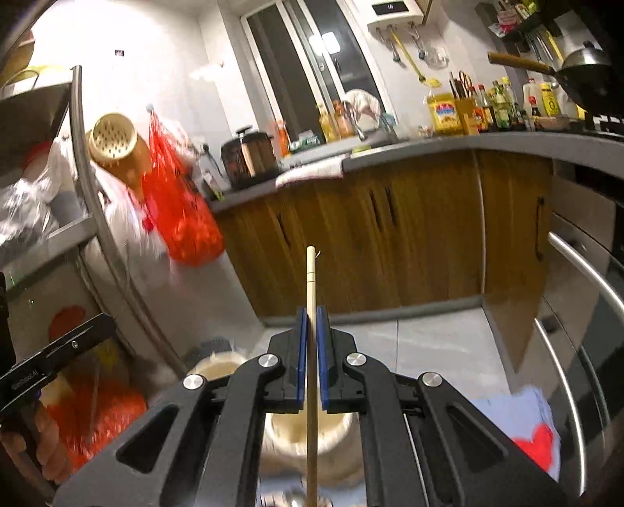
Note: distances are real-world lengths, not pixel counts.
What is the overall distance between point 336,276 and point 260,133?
78.9cm

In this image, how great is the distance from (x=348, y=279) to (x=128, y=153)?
3.508ft

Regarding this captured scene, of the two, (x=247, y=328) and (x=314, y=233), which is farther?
(x=247, y=328)

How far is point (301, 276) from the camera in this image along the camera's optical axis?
3.701 ft

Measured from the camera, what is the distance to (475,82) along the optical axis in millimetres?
701

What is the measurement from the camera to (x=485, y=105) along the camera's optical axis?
67.9cm

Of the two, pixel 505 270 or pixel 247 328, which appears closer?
pixel 505 270

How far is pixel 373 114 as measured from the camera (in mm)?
1052

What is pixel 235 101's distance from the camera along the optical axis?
123.5 centimetres

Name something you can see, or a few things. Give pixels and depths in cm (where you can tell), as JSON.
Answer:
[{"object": "upright chopstick", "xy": [311, 280]}, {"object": "red bag", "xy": [179, 210], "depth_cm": 81.2}]

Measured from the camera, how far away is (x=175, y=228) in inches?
31.53

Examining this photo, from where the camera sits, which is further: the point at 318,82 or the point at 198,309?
the point at 318,82

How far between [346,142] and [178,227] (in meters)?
1.04

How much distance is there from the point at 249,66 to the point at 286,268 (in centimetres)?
142.3

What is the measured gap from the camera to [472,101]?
782mm

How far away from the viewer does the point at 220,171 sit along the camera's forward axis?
1.22 m

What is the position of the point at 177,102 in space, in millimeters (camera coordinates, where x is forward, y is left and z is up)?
(932, 691, 810)

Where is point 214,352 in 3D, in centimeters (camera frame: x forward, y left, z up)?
(91.1, 40.4, -41.0)
